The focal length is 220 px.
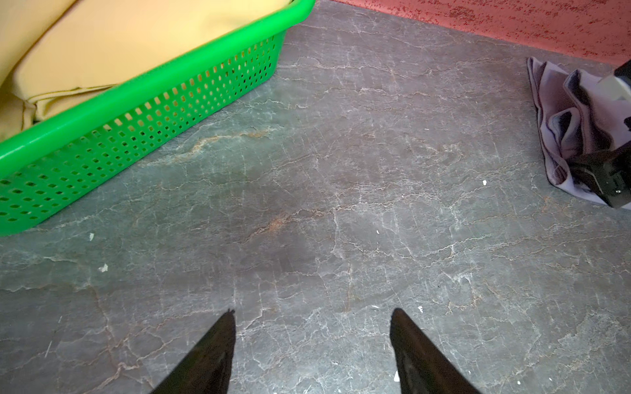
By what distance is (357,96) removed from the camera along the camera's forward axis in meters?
0.298

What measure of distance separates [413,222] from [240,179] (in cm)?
19.6

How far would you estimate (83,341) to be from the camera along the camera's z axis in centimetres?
16.6

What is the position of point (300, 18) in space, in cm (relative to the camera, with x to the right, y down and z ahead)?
(-1.3, -14.5, 19.1)

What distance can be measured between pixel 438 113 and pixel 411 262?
0.208 meters

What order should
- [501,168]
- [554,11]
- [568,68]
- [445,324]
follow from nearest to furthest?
[445,324]
[501,168]
[554,11]
[568,68]

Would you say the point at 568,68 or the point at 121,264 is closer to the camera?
the point at 121,264

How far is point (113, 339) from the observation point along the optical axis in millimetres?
170

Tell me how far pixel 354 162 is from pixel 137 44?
219 mm

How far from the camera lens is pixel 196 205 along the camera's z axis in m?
0.213

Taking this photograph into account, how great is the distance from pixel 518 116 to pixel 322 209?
35.6cm

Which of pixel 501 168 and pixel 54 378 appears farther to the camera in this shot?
pixel 501 168

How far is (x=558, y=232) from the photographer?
11.40 inches

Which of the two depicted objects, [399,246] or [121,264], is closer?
[121,264]

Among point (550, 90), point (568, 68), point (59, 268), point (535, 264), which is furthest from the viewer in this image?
point (568, 68)

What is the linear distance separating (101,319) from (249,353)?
117 millimetres

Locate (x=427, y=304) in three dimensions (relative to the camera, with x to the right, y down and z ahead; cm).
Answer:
(11.3, 10.1, 22.6)

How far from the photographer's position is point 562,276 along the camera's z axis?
10.58 inches

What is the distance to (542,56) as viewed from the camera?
0.417 meters

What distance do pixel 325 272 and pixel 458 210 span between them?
0.179 metres

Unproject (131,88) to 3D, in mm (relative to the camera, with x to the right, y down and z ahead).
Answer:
(-109, -60, 131)

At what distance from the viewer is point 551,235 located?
286 millimetres

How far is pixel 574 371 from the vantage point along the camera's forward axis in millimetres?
233
